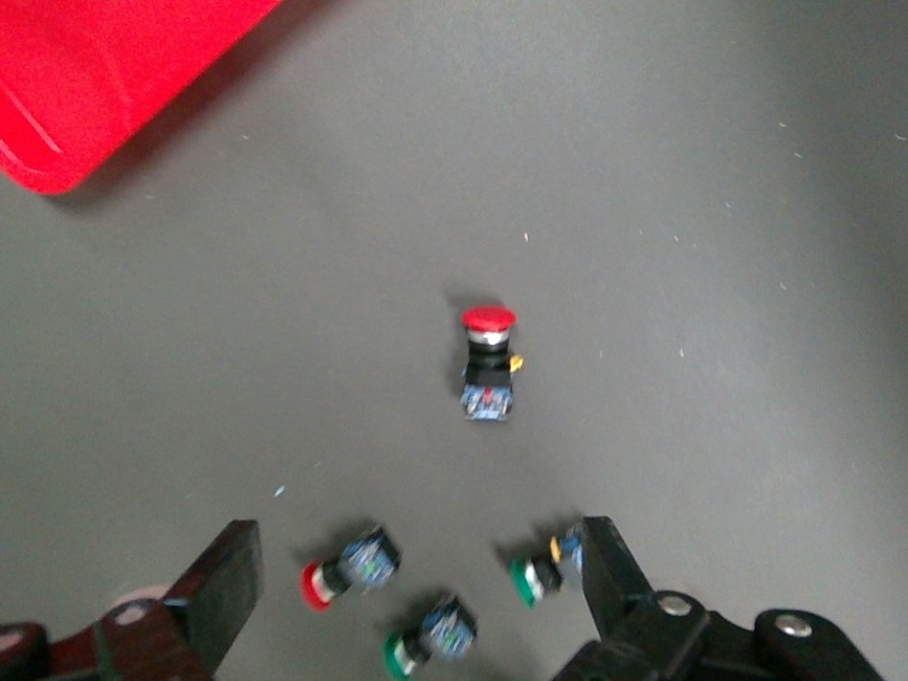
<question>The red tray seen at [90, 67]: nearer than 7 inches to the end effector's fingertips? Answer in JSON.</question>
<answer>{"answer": false}</answer>
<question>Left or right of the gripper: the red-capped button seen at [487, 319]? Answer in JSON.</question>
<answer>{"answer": "right"}</answer>
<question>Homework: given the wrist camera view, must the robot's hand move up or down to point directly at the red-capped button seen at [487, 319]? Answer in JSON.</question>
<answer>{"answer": "up"}</answer>
